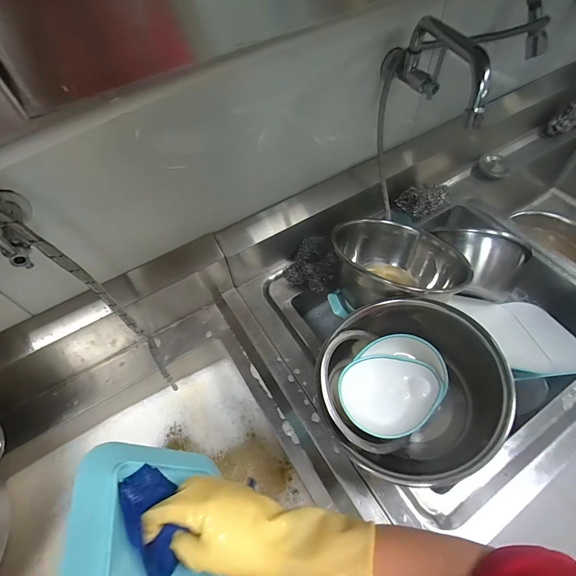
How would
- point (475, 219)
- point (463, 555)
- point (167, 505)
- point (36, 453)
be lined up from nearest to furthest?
point (463, 555), point (167, 505), point (36, 453), point (475, 219)

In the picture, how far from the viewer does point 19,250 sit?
371mm

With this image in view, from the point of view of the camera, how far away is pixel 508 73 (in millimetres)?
1179

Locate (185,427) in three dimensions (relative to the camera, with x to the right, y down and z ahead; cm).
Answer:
(-20.2, 27.6, 67.3)

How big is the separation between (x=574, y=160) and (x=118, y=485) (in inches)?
63.58

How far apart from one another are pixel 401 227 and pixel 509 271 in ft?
0.866

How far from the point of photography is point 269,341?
63.8cm

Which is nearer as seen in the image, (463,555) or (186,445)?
(463,555)

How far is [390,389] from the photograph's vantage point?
0.537 meters

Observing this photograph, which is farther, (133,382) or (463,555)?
(133,382)

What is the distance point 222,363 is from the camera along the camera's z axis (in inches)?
29.05

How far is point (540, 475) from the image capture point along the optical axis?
20.75 inches

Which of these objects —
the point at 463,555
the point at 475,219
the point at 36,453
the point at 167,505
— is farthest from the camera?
the point at 475,219

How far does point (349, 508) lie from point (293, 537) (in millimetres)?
190

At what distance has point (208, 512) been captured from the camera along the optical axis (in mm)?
347

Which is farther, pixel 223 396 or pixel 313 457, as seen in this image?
pixel 223 396

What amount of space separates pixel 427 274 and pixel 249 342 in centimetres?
37.0

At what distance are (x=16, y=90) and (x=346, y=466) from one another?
21.73 inches

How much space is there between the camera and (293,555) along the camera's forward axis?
0.325 meters

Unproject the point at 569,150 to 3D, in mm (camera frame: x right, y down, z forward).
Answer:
(1017, -496, 1232)

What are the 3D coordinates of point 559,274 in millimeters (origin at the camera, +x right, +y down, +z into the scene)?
(595, -29, 746)

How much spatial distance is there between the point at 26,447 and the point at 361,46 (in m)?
0.888

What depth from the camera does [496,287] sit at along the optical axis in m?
0.709
